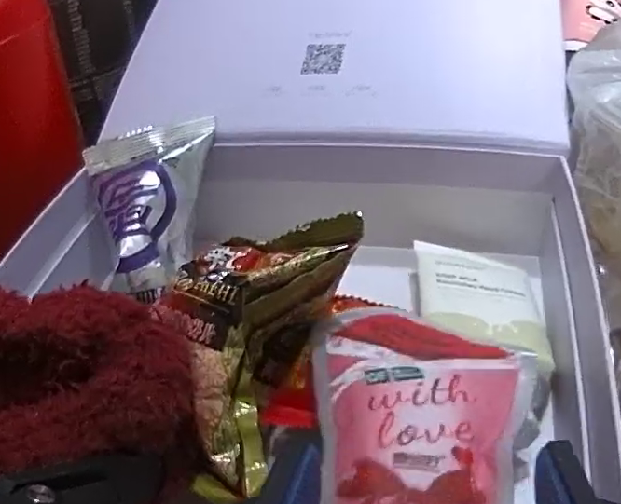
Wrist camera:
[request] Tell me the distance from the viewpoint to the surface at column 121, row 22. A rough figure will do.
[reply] 32 cm.
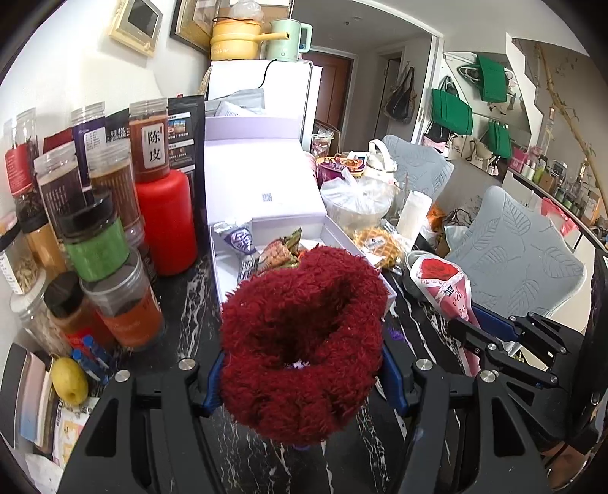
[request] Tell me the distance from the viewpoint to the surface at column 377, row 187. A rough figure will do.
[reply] 45 cm.
